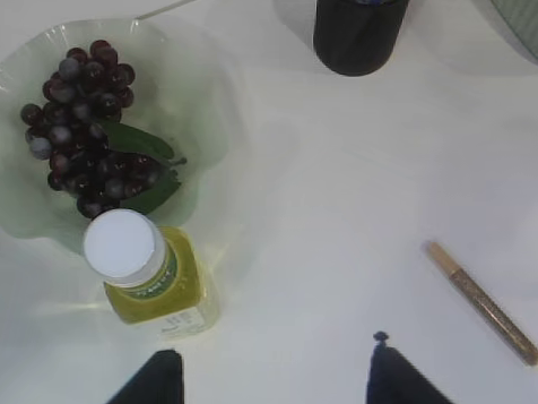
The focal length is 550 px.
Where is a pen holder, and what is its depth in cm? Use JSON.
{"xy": [357, 27], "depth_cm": 47.8}
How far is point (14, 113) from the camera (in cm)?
49.8
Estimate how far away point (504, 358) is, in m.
0.474
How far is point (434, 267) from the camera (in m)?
0.495
